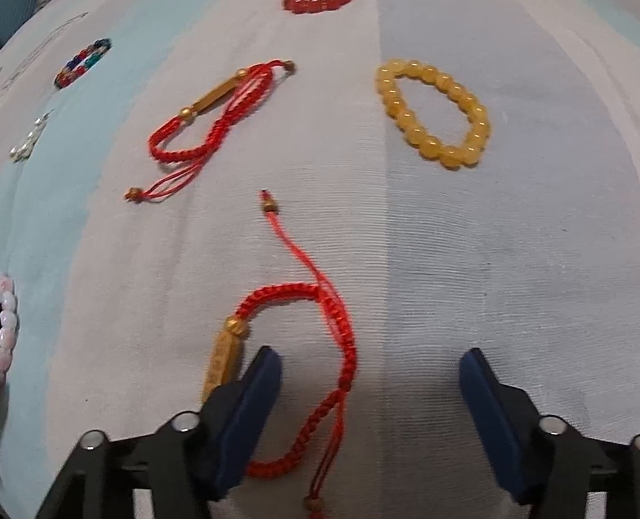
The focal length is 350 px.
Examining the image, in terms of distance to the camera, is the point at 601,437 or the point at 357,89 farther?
the point at 357,89

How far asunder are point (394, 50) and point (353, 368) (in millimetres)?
181

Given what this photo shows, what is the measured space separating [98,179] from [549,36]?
1.099ft

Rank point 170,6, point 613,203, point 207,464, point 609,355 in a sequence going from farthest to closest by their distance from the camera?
point 170,6
point 613,203
point 609,355
point 207,464

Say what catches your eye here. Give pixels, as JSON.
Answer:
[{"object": "red cord bracelet", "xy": [309, 370]}]

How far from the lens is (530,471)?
54 millimetres

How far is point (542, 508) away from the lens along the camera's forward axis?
42mm

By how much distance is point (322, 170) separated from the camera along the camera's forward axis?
142mm

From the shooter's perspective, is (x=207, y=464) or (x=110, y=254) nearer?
(x=207, y=464)

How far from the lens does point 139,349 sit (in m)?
0.118

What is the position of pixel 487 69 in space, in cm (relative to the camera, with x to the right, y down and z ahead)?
(9.6, -11.7, 16.9)

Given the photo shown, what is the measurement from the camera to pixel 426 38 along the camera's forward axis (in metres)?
0.187

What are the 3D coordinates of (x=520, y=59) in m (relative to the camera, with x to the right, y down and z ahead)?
(0.127, -0.137, 0.175)

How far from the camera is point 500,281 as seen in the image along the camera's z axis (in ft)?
0.379

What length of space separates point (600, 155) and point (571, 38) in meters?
0.162

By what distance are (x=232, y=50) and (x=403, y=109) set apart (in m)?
0.129

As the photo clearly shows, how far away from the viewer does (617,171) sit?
0.132 metres

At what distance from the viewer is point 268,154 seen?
14.9 centimetres
